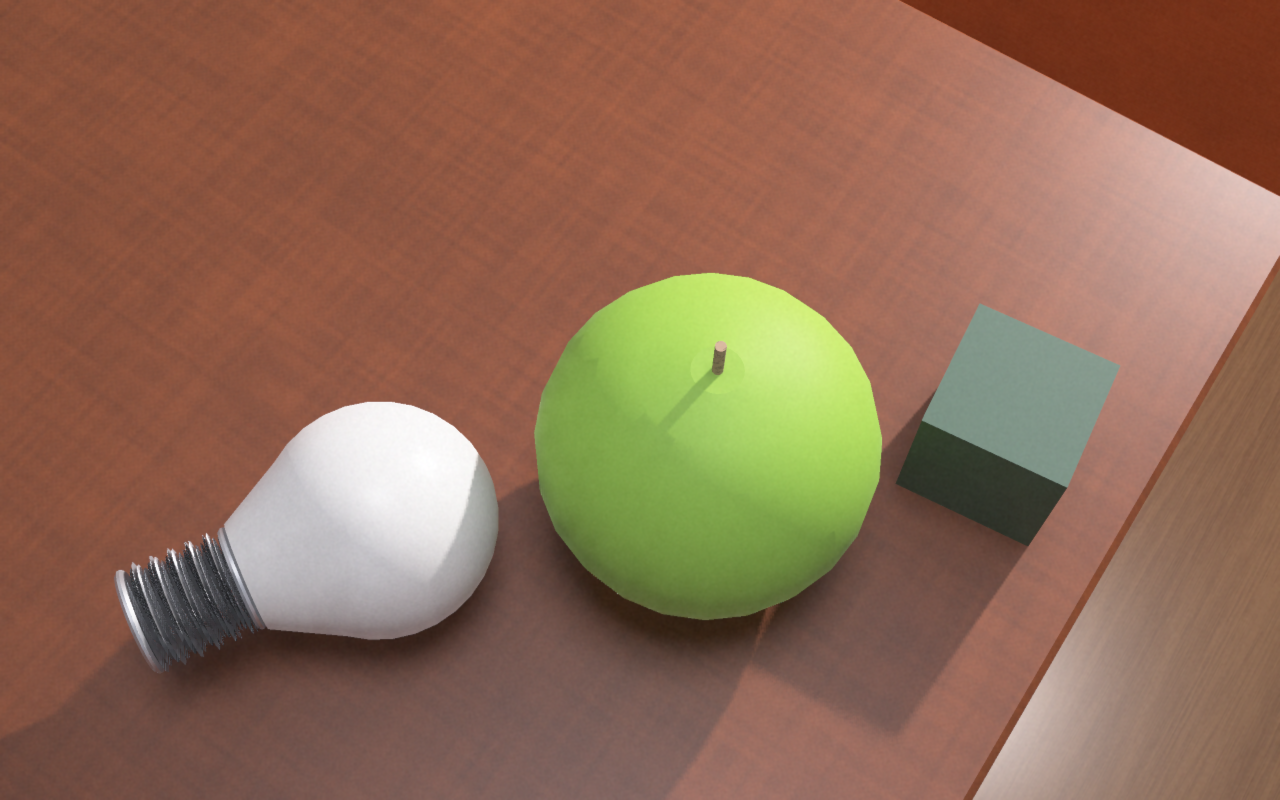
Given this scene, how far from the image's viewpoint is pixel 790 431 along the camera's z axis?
318mm

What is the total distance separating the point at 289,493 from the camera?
1.088ft

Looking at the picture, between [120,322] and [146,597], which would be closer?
[146,597]

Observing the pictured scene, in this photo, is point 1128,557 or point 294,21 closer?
point 294,21

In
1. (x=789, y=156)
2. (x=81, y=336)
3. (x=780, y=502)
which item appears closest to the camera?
(x=780, y=502)

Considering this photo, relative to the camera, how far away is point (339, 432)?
33.6cm

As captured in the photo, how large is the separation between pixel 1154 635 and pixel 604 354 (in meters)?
1.002

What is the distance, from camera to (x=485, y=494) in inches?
13.55

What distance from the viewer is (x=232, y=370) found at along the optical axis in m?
0.401

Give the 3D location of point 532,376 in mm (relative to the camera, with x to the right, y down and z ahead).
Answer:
(-28, -6, 402)

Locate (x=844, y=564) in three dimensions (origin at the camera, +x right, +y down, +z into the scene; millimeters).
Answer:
(51, 41, 379)

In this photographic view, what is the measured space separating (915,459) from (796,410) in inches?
2.60

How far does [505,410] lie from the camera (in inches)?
15.63

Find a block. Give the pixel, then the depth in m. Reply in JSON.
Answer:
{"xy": [1007, 425], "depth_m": 0.357}

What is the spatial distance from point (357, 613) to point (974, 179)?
0.713ft

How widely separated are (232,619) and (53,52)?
204mm

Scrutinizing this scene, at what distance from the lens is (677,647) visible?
1.209 feet

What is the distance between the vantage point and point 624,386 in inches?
12.67
